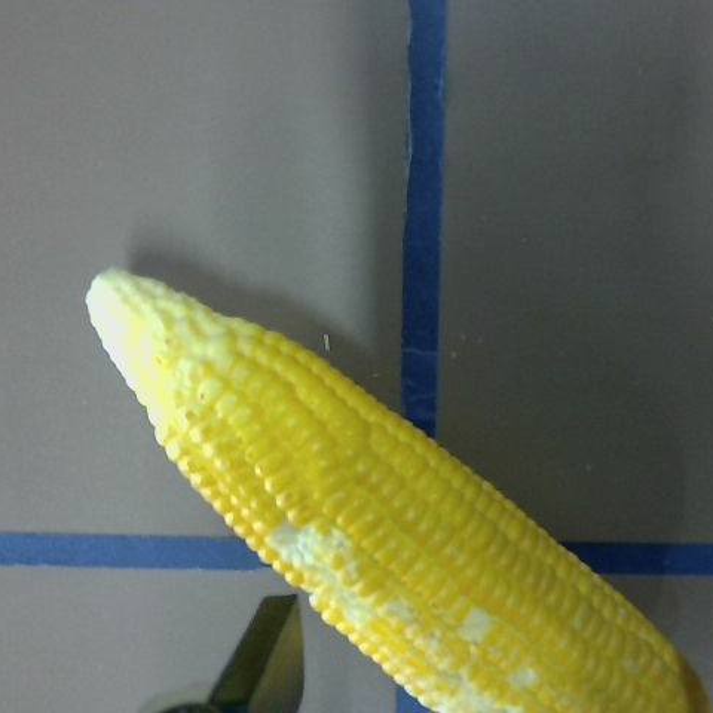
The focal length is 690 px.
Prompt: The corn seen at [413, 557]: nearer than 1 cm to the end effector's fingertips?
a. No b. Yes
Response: a.

